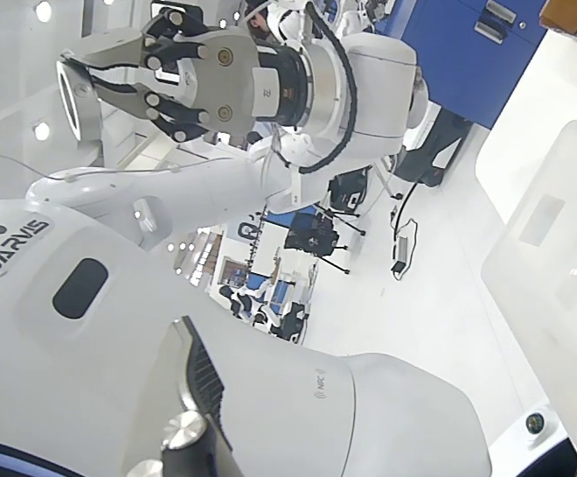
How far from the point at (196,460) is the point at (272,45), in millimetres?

336

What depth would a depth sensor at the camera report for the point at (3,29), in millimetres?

4650

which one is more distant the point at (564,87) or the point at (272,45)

point at (564,87)

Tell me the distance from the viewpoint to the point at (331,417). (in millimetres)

416

